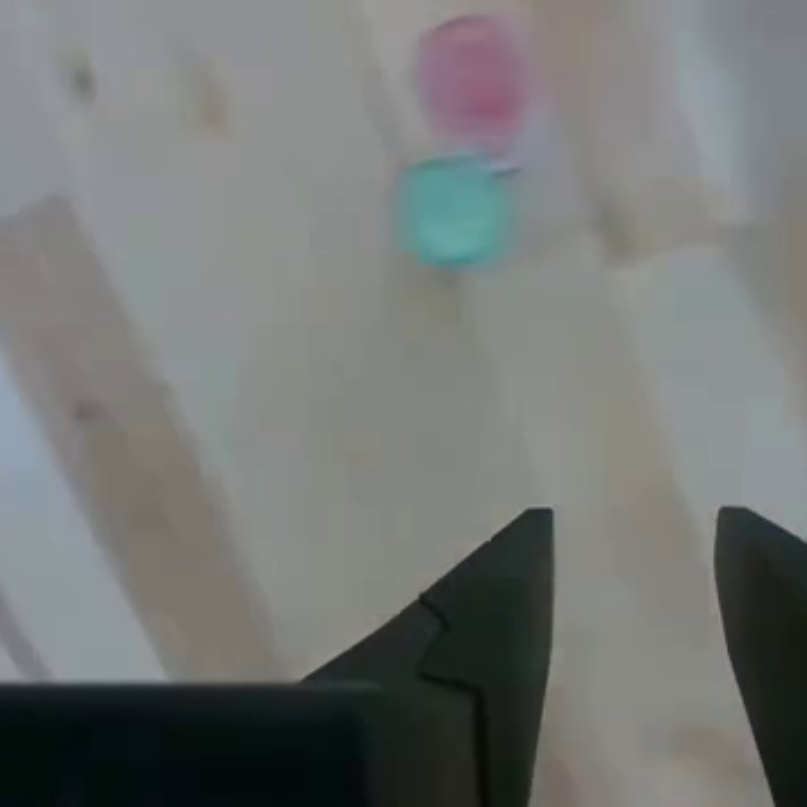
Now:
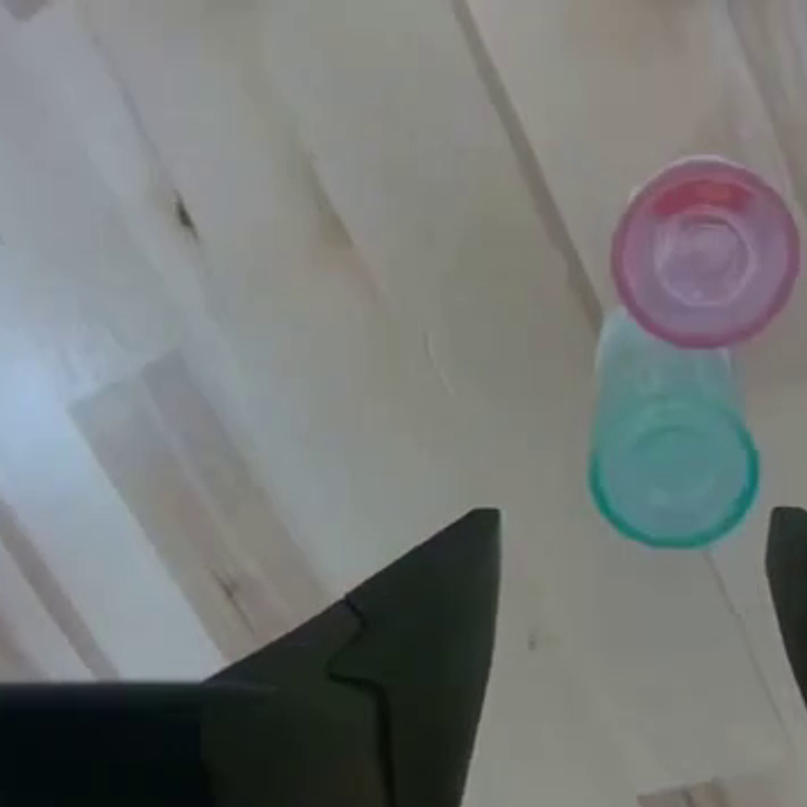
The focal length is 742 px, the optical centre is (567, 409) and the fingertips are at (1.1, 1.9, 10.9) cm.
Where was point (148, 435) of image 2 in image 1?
[28, 272]
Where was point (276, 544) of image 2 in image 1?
[126, 368]
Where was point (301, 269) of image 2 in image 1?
[183, 131]
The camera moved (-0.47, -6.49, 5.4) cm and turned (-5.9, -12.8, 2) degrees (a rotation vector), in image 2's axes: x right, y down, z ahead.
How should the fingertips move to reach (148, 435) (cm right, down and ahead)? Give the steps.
Match in image 1: (28, 272)
Lens distortion: small
Without the rotation = (28, 272) rotated by (5.9, 12.8, -2) degrees = (236, 227)
Disparity in y = 227 - 435 = -208 px
Pixels from centre = 227 - 409 = -182 px
Depth = (focal length · move down - pixels from centre · move ahead) / disparity = (742 · (-6.49) - (-182) · 5.4) / (-208) = (-4815.58 - (-982.8)) / (-208) = -3832.78 / (-208) = 18.4 cm
Right of the camera = (x - centre x) · depth / focal length = (148 - 567) · 18.4 / 742 = -10.4 cm
Down from the camera = (y - centre y) · depth / focal length = (435 - 409) · 18.4 / 742 = 0.6 cm
Offset = (right, down, depth) - fingertips = (-10.4, 0.6, 18.4) - (1.1, 1.9, 10.9) = (-11.5, -1.3, 7.5) cm
If I closed now, would that point be between the fingertips? no
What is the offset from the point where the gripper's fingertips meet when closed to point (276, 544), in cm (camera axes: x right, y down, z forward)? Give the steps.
Match in image 1: (126, 368)
Lens distortion: small
Without the rotation = (126, 368) rotated by (5.9, 12.8, -2) degrees = (322, 310)
Disparity in y = 310 - 544 = -234 px
Pixels from centre = 310 - 409 = -99 px
Depth = (focal length · move down - pixels from centre · move ahead) / disparity = (742 · (-6.49) - (-99) · 5.4) / (-234) = (-4815.58 - (-534.6)) / (-234) = -4280.98 / (-234) = 18.3 cm
Right of the camera = (x - centre x) · depth / focal length = (276 - 567) · 18.3 / 742 = -7.2 cm
Down from the camera = (y - centre y) · depth / focal length = (544 - 409) · 18.3 / 742 = 3.3 cm
Offset = (right, down, depth) - fingertips = (-7.2, 3.3, 18.3) - (1.1, 1.9, 10.9) = (-8.3, 1.4, 7.4) cm
If I closed now, would that point be between the fingertips? no
